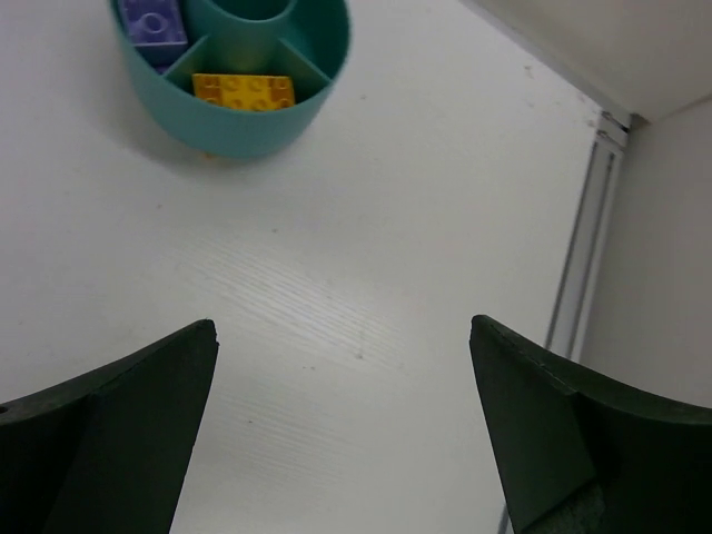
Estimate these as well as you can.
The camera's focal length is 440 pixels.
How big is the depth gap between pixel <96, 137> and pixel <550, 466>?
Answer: 23.0 centimeters
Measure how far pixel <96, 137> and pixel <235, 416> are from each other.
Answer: 22.8 centimeters
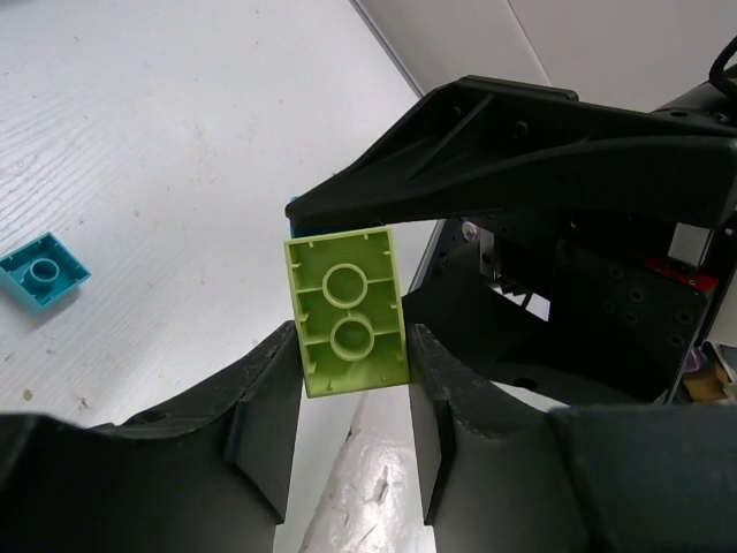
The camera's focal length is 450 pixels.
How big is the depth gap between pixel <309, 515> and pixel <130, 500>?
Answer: 28.9 centimeters
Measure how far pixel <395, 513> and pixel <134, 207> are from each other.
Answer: 32.8 centimeters
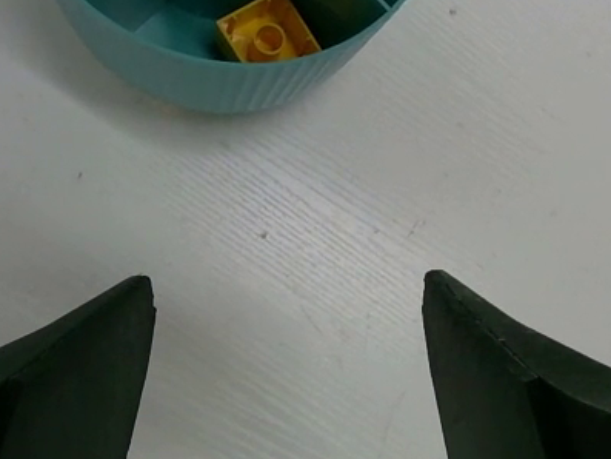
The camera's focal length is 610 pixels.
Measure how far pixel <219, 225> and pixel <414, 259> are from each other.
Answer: 9.8 centimeters
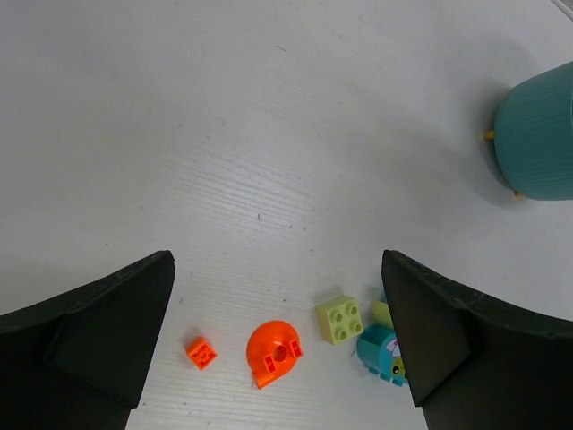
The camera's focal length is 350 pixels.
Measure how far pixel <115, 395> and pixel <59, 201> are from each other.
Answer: 17.5 centimeters
